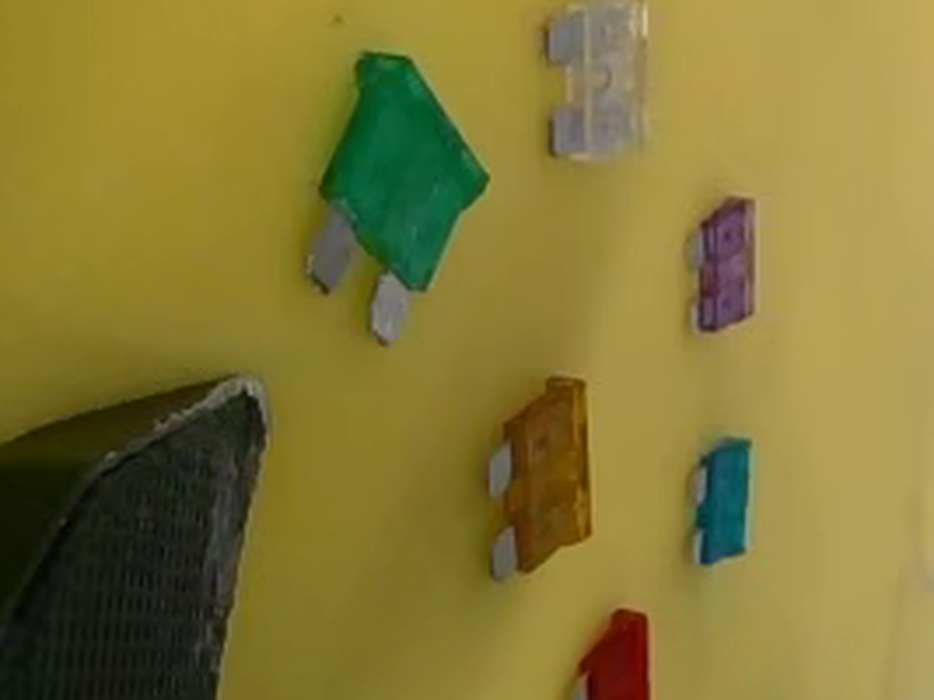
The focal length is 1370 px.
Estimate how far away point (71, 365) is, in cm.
8.9
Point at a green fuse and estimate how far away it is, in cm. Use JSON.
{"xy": [404, 173], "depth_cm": 11.9}
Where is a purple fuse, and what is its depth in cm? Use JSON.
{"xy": [722, 250], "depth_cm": 20.4}
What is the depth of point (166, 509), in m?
0.08
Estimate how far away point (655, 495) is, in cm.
19.4
